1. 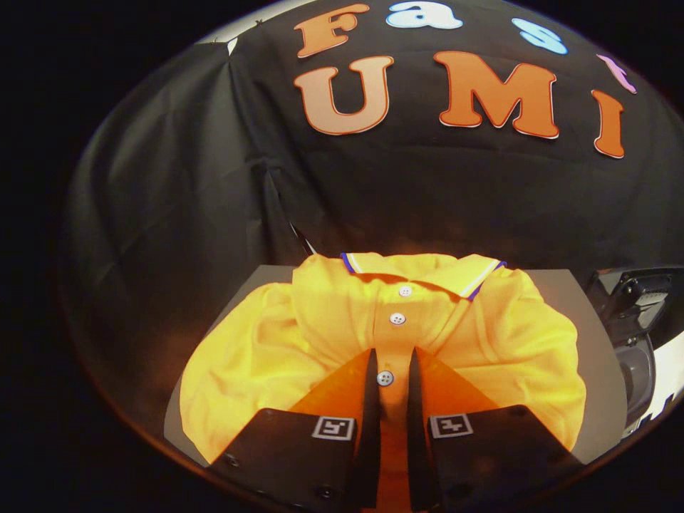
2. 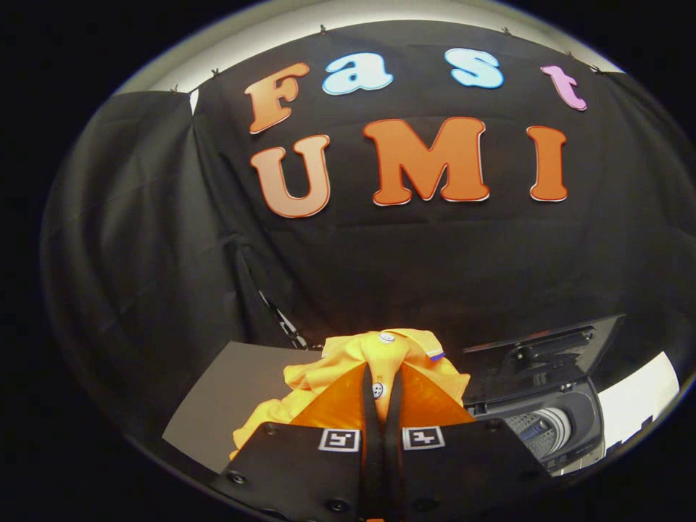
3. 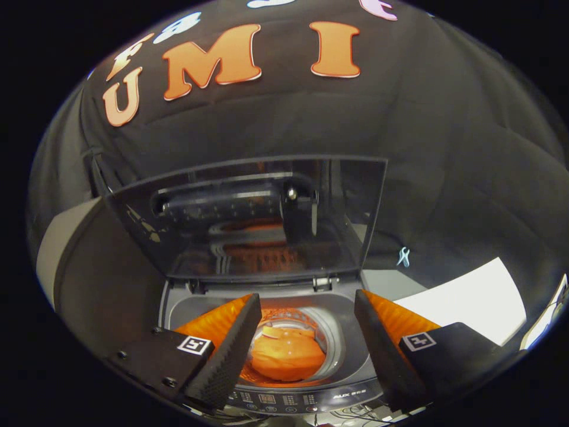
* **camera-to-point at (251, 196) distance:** 20.9cm
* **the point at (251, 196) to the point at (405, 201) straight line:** 86.1cm
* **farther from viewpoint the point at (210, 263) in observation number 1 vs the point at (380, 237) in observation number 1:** The point at (380, 237) in observation number 1
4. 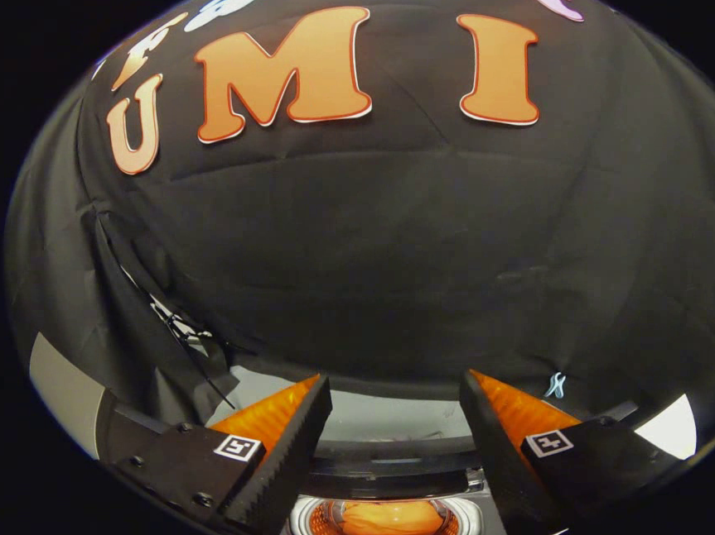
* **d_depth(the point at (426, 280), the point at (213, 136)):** 19.9cm
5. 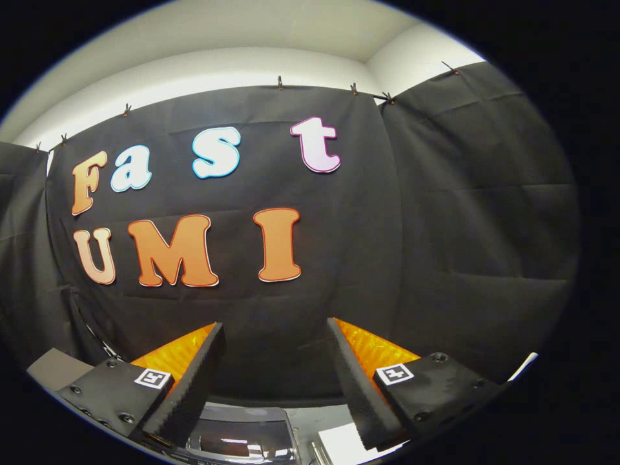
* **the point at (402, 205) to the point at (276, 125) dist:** 71.1cm
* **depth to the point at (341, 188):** 86.5cm
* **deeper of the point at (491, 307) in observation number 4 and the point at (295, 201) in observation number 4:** The point at (491, 307) in observation number 4
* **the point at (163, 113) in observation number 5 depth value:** 63.2cm
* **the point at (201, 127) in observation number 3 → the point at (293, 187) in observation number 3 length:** 63.0cm
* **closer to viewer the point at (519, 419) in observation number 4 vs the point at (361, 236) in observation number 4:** The point at (519, 419) in observation number 4
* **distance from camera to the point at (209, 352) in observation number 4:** 113.7cm
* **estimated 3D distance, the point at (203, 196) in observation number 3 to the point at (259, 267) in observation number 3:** 15.9cm
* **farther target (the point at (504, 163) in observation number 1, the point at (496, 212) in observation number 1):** The point at (496, 212) in observation number 1
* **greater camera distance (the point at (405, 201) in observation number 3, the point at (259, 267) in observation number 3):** The point at (405, 201) in observation number 3
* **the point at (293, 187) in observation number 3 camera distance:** 20.6cm
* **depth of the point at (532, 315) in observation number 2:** 74.8cm
